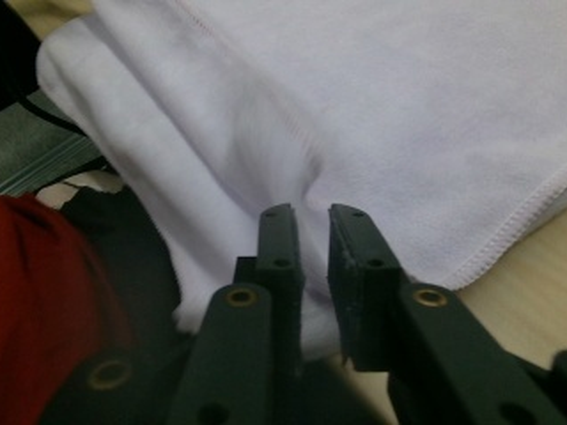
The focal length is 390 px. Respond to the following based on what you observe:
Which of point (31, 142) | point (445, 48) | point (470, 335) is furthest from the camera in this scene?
point (31, 142)

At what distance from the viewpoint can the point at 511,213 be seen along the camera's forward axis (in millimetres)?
159

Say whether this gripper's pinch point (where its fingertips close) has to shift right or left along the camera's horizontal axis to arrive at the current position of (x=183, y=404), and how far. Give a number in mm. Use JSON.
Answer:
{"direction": "left", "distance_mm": 20}

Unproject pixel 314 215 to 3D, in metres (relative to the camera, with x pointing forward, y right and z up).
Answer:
(0.162, 0.013, -0.001)

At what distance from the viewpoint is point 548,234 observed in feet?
0.552

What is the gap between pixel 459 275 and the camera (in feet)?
0.438

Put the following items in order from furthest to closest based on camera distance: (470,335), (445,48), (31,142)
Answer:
(31,142) > (445,48) > (470,335)

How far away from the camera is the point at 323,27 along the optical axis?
0.254 metres

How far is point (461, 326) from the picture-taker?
6.3 cm

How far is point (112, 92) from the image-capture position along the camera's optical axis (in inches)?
9.09

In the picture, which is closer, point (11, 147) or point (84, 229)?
point (84, 229)

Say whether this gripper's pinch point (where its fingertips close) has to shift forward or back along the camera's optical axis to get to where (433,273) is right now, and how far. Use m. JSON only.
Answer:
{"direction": "forward", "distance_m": 0.028}

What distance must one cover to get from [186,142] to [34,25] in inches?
10.22

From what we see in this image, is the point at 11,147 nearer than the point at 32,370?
No

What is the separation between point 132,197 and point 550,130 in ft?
0.864

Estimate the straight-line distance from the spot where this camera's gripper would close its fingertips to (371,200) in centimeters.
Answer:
6.8

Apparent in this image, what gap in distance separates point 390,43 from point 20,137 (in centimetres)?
157.9

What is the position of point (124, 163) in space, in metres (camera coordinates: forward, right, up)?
(0.215, -0.089, 0.027)

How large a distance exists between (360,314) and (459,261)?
82 mm

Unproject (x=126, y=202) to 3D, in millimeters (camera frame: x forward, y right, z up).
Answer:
(283, -116, 7)

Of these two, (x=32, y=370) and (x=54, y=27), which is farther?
(x=54, y=27)

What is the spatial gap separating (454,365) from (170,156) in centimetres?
17.4

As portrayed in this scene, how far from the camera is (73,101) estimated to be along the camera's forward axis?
0.252 meters

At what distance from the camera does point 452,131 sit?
0.190m

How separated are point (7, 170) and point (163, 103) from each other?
1417mm

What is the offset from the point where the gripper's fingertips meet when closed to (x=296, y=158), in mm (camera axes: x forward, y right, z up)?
(60, -1, 31)

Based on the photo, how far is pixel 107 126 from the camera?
0.221 meters
